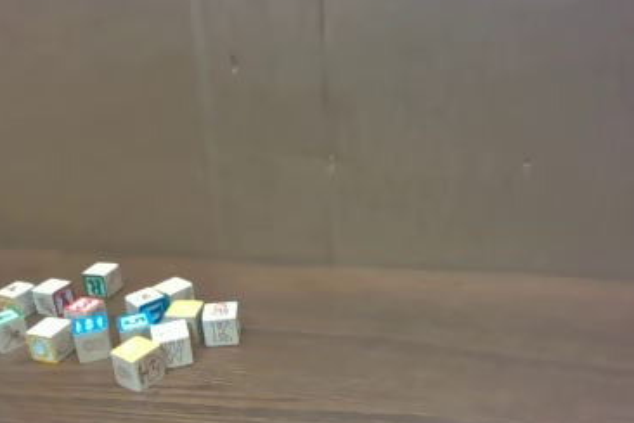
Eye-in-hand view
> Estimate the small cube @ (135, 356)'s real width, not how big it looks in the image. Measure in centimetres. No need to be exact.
4 centimetres.
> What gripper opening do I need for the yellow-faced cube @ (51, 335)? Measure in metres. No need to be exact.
0.04 metres.
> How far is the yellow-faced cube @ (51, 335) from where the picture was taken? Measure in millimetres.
502 millimetres.
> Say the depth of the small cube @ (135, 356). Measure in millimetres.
452 millimetres.
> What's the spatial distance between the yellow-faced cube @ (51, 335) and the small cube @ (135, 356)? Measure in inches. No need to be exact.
4 inches.
